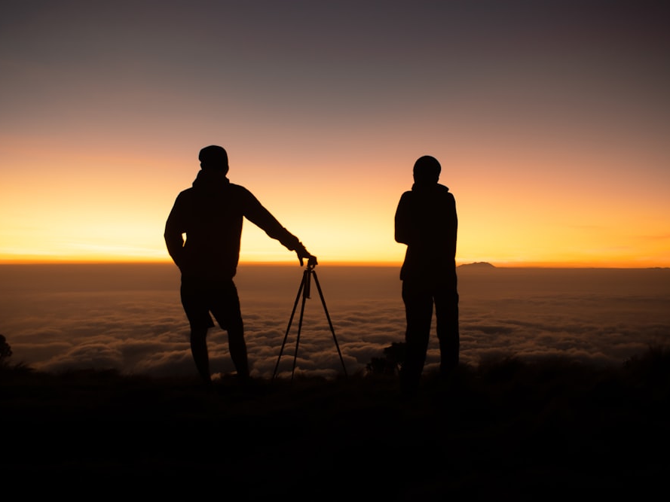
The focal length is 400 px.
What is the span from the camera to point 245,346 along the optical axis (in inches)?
188

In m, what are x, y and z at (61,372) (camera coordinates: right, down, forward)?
(-4.20, 1.86, 6.10)

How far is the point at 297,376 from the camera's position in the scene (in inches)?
235

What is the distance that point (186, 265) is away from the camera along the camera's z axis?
14.4 feet

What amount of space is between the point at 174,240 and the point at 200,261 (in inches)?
16.1

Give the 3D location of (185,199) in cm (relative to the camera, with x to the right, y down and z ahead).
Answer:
(-168, -58, 446)

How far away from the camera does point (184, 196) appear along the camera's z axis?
4475 millimetres

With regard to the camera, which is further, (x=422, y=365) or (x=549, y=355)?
(x=549, y=355)

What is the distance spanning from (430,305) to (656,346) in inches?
124

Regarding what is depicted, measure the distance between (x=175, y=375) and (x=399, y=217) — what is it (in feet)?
14.0

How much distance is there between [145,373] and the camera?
6128 mm

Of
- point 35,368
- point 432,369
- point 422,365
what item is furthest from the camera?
point 35,368

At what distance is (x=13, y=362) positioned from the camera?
21.6 ft

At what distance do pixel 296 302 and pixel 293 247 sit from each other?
3.03 ft

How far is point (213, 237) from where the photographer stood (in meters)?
4.41

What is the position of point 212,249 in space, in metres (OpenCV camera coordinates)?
(-1.35, -0.02, 4.40)

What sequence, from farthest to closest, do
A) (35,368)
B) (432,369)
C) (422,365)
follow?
(35,368)
(432,369)
(422,365)

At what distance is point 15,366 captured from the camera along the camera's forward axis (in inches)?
245

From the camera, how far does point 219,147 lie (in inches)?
179

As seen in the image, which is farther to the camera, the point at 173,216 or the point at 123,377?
the point at 123,377

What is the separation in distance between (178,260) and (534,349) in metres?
84.2

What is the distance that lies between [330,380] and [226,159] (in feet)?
10.4

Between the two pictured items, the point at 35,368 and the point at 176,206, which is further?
the point at 35,368
